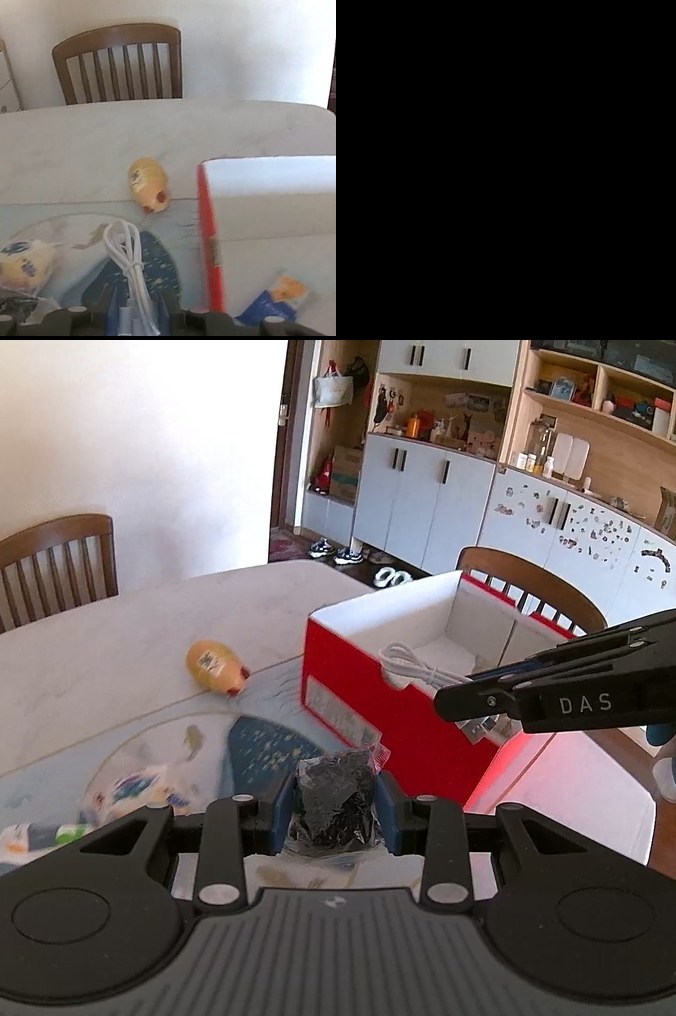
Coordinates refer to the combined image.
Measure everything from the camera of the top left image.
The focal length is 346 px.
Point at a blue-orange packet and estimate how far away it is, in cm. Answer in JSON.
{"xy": [275, 299], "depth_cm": 30.2}
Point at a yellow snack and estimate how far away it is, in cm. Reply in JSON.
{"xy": [22, 268], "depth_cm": 33.6}
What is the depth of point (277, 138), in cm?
52.8
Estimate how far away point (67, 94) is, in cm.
119.3
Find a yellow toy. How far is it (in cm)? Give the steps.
Pixel: (147, 183)
Edge pixels: (129, 188), (168, 182)
Span in the image = sqrt((168 - 129)^2 + (188 - 182)^2) = 39 px
Real span ≈ 4.8 cm
Distance from the camera = focal length * real span / span in the image = 346 * 4.8 / 39 = 42.6 cm
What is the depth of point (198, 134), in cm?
55.6
